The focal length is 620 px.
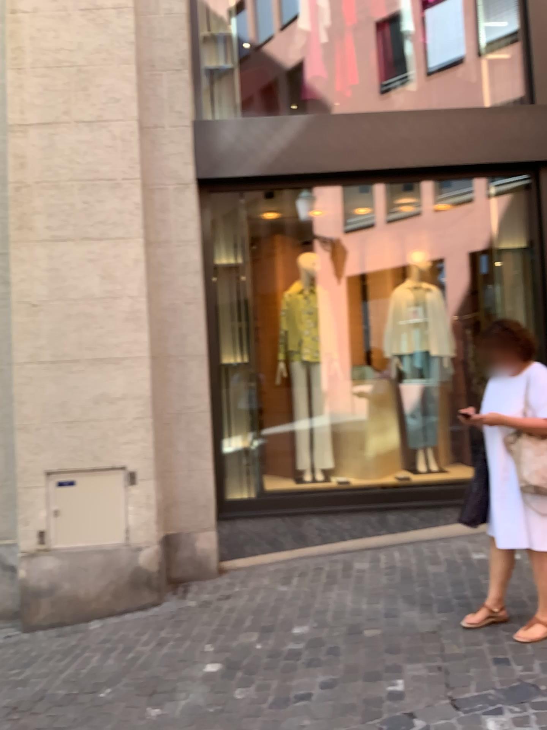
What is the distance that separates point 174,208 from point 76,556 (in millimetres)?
2590

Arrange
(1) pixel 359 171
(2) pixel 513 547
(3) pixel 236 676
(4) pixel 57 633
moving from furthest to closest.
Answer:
1. (1) pixel 359 171
2. (4) pixel 57 633
3. (3) pixel 236 676
4. (2) pixel 513 547

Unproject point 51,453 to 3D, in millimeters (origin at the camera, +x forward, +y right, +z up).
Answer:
(4316, -1563, -633)

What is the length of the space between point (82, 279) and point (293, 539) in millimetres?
2499

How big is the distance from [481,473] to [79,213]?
3.22 meters

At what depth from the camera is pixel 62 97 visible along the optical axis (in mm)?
4500

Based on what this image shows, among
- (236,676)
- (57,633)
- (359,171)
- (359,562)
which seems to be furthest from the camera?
(359,171)

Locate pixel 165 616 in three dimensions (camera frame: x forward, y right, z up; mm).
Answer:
(3980, -706, -1632)

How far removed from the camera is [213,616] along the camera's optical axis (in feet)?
12.7

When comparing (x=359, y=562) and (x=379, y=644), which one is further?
(x=359, y=562)

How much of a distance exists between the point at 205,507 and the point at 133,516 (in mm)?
581

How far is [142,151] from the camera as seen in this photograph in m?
4.54

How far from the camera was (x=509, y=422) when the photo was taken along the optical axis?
9.64ft

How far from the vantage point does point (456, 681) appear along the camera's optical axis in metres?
2.79

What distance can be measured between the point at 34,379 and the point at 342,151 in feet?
9.49

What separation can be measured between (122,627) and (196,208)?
2960 millimetres

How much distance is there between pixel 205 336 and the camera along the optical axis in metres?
4.64

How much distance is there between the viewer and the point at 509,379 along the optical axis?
3.03 m

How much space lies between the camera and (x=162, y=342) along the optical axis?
4.60 m

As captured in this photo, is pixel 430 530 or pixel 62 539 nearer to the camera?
pixel 62 539

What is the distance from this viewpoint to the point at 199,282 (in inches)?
182

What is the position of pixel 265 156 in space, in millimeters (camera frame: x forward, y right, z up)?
(4719, -74, 1575)

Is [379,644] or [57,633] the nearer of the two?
[379,644]
